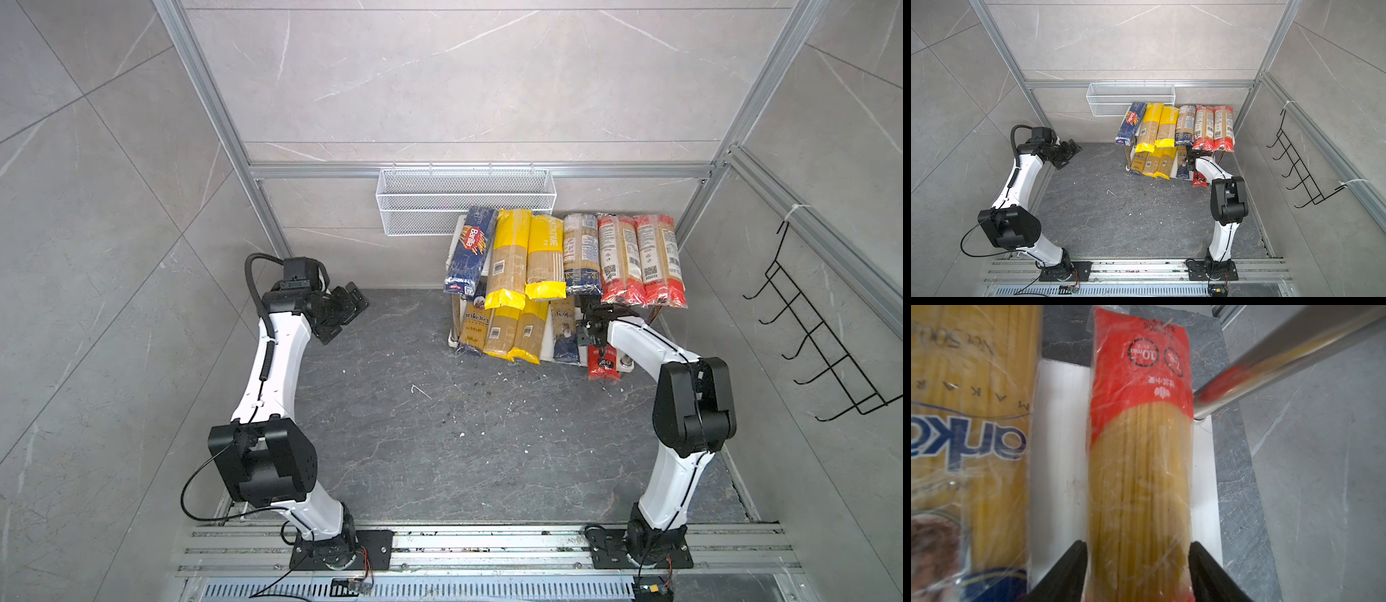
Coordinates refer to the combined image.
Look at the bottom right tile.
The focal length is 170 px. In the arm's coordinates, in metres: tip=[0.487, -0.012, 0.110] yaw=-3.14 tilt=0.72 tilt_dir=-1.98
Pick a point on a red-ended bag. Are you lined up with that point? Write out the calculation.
Red-ended bag: pixel (1140, 433)
Going straight down, the gripper lands at: (1136, 548)
Error right in the picture: about 0.001 m
Error up in the picture: about 0.063 m
Picture right, in the arm's axes = (cos(yaw), sin(yaw)) = (cos(-3.14), sin(-3.14)) = (-1.000, -0.002)
Picture up, in the arm's axes = (-sin(yaw), cos(yaw)) = (0.002, -1.000)
Move = error right * picture right + error up * picture up = 0.001 * (-1.000, -0.002) + 0.063 * (0.002, -1.000) = (-0.001, -0.063) m
New position = tip + move = (0.487, -0.012) + (-0.001, -0.063) = (0.486, -0.075) m
Distance to move = sqrt((-0.001)^2 + (-0.063)^2) = 0.063 m
Lined up (within 0.02 m)? 0.063 >= 0.02, so no
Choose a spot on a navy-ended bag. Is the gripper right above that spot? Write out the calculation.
Navy-ended bag: pixel (975, 433)
Going straight down, the gripper lands at: (1136, 548)
Error right in the picture: about -0.081 m
Error up in the picture: about 0.056 m
Picture right, in the arm's axes = (cos(yaw), sin(yaw)) = (cos(-3.14), sin(-3.14)) = (-1.000, -0.002)
Picture up, in the arm's axes = (-sin(yaw), cos(yaw)) = (0.002, -1.000)
Move = error right * picture right + error up * picture up = -0.081 * (-1.000, -0.002) + 0.056 * (0.002, -1.000) = (0.081, -0.056) m
New position = tip + move = (0.487, -0.012) + (0.081, -0.056) = (0.568, -0.068) m
Distance to move = sqrt(0.081^2 + (-0.056)^2) = 0.098 m
Lined up (within 0.02 m)? 0.098 >= 0.02, so no
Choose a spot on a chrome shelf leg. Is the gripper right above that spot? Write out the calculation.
Chrome shelf leg: pixel (1284, 356)
Going straight down, the gripper lands at: (1136, 548)
Error right in the picture: about 0.065 m
Error up in the picture: about 0.096 m
Picture right, in the arm's axes = (cos(yaw), sin(yaw)) = (cos(-3.14), sin(-3.14)) = (-1.000, -0.002)
Picture up, in the arm's axes = (-sin(yaw), cos(yaw)) = (0.002, -1.000)
Move = error right * picture right + error up * picture up = 0.065 * (-1.000, -0.002) + 0.096 * (0.002, -1.000) = (-0.065, -0.096) m
New position = tip + move = (0.487, -0.012) + (-0.065, -0.096) = (0.422, -0.108) m
Distance to move = sqrt((-0.065)^2 + (-0.096)^2) = 0.116 m
Lined up (within 0.02 m)? 0.116 >= 0.02, so no
